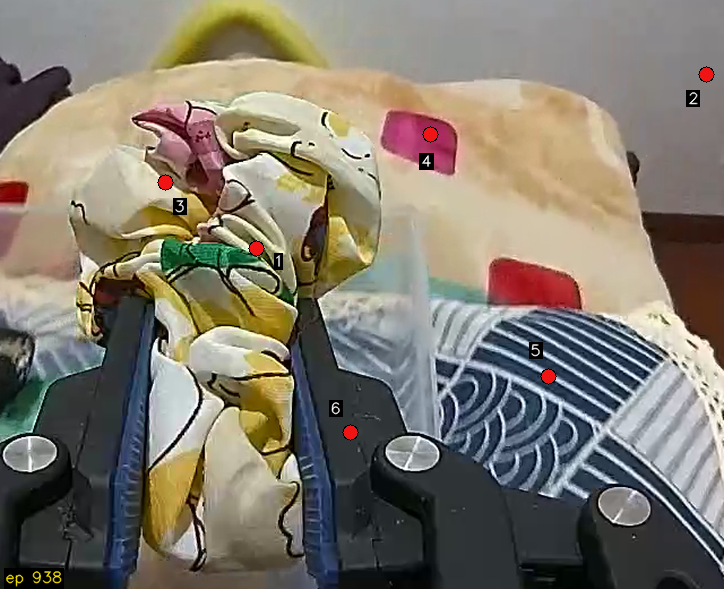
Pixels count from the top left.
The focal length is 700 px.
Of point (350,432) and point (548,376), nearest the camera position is point (350,432).
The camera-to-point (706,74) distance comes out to 149.4 cm.
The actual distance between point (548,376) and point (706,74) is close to 153.1 cm.
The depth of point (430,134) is 75.0 cm.
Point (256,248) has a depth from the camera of 11.7 cm.
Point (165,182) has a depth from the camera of 12.1 cm.
